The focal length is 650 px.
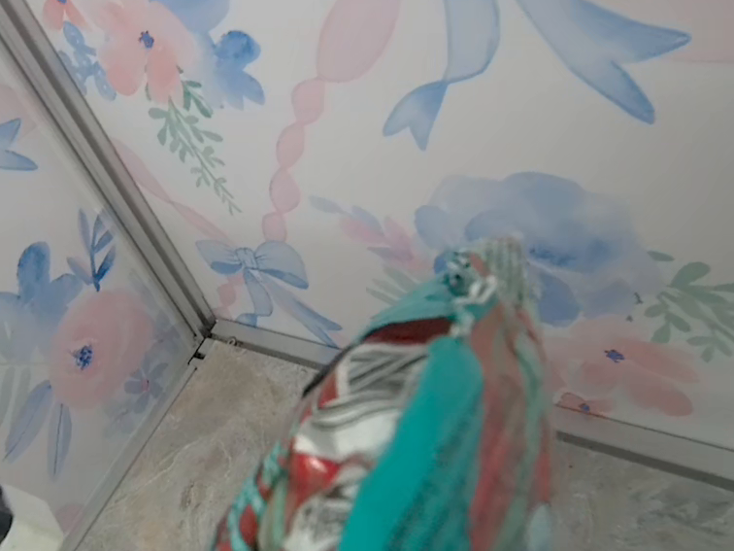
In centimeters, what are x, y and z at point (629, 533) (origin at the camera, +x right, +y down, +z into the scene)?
(17.2, 17.1, 51.6)

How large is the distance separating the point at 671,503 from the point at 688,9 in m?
0.314

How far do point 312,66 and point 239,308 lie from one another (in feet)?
1.162

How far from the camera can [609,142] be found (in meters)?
0.430

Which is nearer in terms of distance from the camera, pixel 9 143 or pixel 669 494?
pixel 669 494

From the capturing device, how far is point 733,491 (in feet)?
1.719

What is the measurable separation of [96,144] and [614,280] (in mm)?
466

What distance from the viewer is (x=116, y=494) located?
0.639 meters

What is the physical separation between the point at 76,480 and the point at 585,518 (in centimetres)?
50.4

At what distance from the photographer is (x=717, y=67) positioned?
38.1cm

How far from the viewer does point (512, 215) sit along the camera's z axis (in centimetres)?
49.5

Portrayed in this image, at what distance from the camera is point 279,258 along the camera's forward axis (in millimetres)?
654

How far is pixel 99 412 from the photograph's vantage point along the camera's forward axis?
0.700 metres

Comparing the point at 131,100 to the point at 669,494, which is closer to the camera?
the point at 669,494

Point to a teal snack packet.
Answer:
[384,485]

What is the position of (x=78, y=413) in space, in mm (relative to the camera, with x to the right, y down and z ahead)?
(-323, 145, 672)

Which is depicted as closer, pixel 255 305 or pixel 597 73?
pixel 597 73

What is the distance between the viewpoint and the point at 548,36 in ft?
1.312
